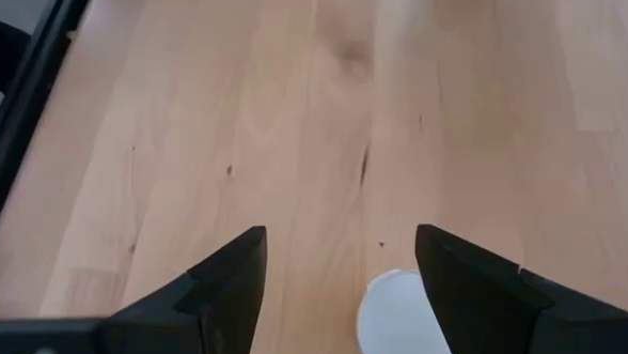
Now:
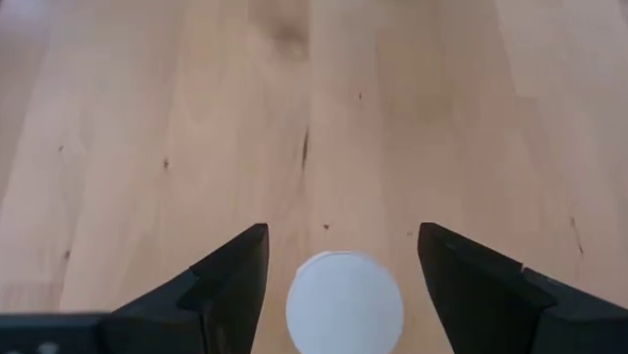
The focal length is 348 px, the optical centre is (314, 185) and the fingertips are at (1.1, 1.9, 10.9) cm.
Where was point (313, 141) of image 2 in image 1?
[372, 159]
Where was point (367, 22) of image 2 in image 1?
[432, 48]
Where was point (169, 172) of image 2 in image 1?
[232, 178]
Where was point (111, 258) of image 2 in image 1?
[173, 255]
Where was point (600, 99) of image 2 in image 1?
out of view
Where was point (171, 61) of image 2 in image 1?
[239, 72]
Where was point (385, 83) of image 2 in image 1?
[445, 109]
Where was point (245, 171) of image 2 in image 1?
[304, 183]
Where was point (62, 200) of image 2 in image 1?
[131, 197]
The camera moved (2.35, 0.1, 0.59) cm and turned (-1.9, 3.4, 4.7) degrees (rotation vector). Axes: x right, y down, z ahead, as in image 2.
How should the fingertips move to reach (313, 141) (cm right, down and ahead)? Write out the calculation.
In image 1: (372, 159)
Lens distortion: small
Corrected for the turn = (372, 159) rotated by (1.9, -3.4, -4.7) degrees = (348, 144)
Disparity in x = 348 − 313 = 35 px
Pixels from centre = 348 − 314 = 34 px
Depth = (focal length × move right − pixels from centre × move ahead) ÷ disparity = (348 × 2.35 − 34 × 0.59) ÷ 35 = (817.8 − 20.06) ÷ 35 = 797.74 ÷ 35 = 22.8 cm
Right of the camera = (x − centre x) × depth ÷ focal length = (313 − 314) × 22.8 ÷ 348 = -0.1 cm
Down from the camera = (y − centre y) × depth ÷ focal length = (141 − 185) × 22.8 ÷ 348 = -2.9 cm
Offset = (right, down, depth) − fingertips = (-0.1, -2.9, 22.8) − (1.1, 1.9, 10.9) = (-1.2, -4.8, 11.9) cm
If I closed now, would that point be between the fingertips? no
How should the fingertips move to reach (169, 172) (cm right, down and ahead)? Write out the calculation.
In image 1: (232, 178)
Lens distortion: small
Corrected for the turn = (232, 178) rotated by (1.9, -3.4, -4.7) degrees = (209, 174)
Disparity in x = 209 − 169 = 40 px
Pixels from centre = 209 − 314 = -105 px
Depth = (focal length × move right − pixels from centre × move ahead) ÷ disparity = (348 × 2.35 − (-105) × 0.59) ÷ 40 = (817.8 − (-61.95)) ÷ 40 = 879.75 ÷ 40 = 22.0 cm
Right of the camera = (x − centre x) × depth ÷ focal length = (169 − 314) × 22.0 ÷ 348 = -9.2 cm
Down from the camera = (y − centre y) × depth ÷ focal length = (172 − 185) × 22.0 ÷ 348 = -0.8 cm
Offset = (right, down, depth) − fingertips = (-9.2, -0.8, 22.0) − (1.1, 1.9, 10.9) = (-10.3, -2.7, 11.1) cm
If I closed now, would that point be between the fingertips? no
